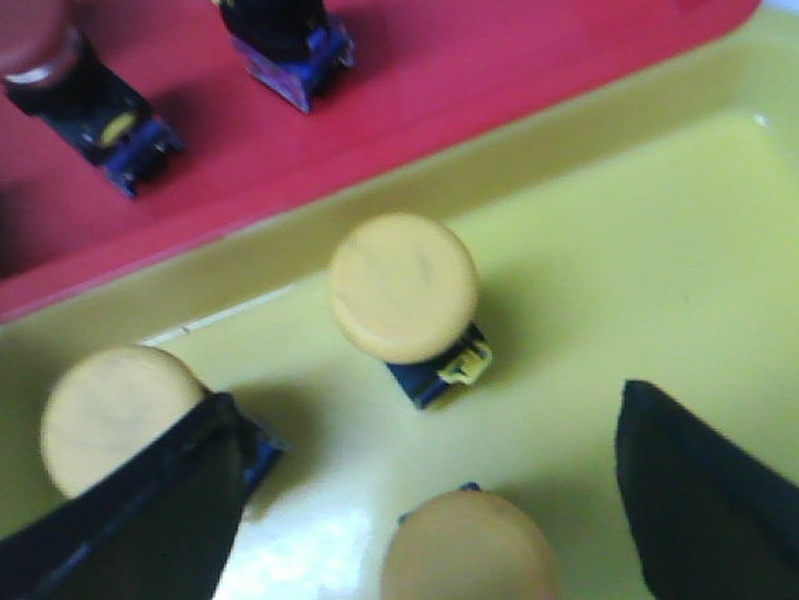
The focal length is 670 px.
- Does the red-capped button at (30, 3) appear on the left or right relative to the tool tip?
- Left.
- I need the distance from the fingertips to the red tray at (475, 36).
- 20.5 centimetres.
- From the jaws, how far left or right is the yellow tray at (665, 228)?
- Right: 8.3 centimetres.
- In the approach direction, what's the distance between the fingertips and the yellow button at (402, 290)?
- 5.4 centimetres.
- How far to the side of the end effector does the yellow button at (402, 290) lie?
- Left: 0.9 centimetres.
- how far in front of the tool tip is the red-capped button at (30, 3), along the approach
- 11.2 centimetres.
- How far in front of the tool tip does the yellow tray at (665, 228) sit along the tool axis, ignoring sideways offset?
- 13.4 centimetres.
